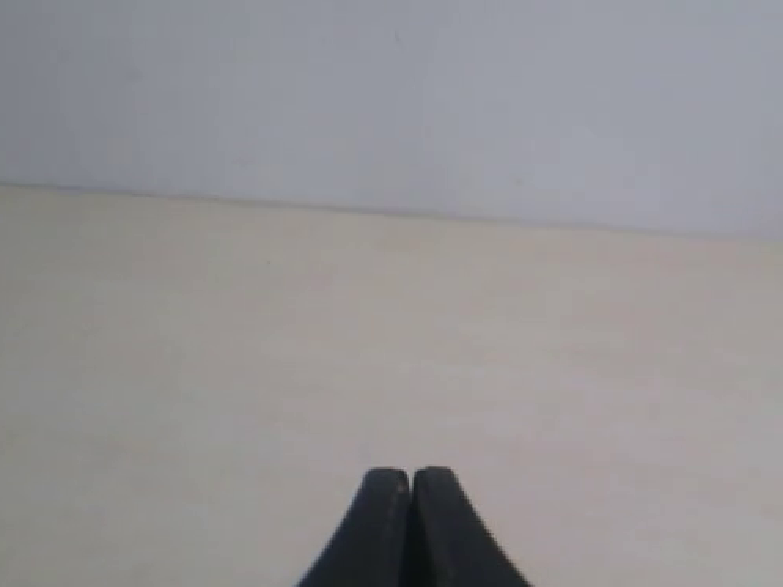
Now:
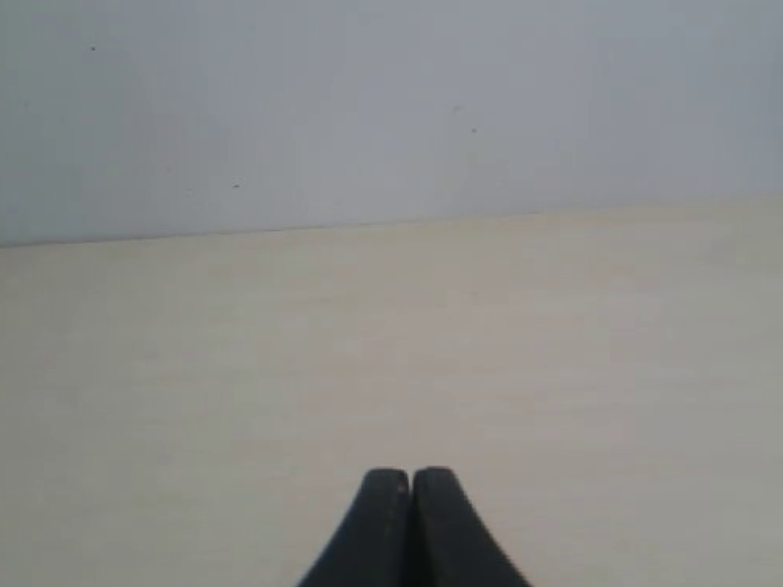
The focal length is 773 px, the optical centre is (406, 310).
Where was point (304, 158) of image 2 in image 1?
[604, 172]
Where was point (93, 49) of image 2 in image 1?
[404, 55]
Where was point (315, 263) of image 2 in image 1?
[599, 294]
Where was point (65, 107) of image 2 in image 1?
[368, 104]
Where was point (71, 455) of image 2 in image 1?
hidden
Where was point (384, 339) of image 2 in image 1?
[673, 432]
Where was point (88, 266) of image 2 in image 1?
[376, 257]
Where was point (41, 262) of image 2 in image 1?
[333, 243]
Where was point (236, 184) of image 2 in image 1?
[526, 187]
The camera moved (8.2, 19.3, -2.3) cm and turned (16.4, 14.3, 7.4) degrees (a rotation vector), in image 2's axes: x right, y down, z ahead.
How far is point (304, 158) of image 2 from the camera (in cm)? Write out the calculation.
Match in image 1: (604, 172)
Lens distortion: small
With the camera's turn undone = (604, 172) rotated by (-16.4, -14.3, -7.4) degrees = (401, 385)
Disparity in y = 385 - 158 = 227 px
Pixels from centre = 385 - 310 = 75 px
Depth = (focal length * move down - pixels from centre * move ahead) / disparity = (773 * 19.3 - 75 * (-2.3)) / 227 = (14918.9 - (-172.5)) / 227 = 15091.4 / 227 = 66.5 cm
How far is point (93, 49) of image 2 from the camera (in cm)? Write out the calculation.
Match in image 1: (404, 55)
Lens distortion: small
With the camera's turn undone = (404, 55) rotated by (-16.4, -14.3, -7.4) degrees = (193, 295)
Disparity in y = 295 - 49 = 246 px
Pixels from centre = 295 - 310 = -15 px
Depth = (focal length * move down - pixels from centre * move ahead) / disparity = (773 * 19.3 - (-15) * (-2.3)) / 246 = (14918.9 - 34.5) / 246 = 14884.4 / 246 = 60.5 cm
